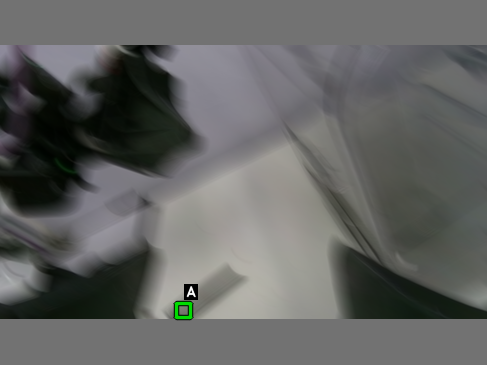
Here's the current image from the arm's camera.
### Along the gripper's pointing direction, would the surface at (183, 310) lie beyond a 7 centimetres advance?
yes

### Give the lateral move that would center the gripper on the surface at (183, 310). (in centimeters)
11.2 centimetres to the left

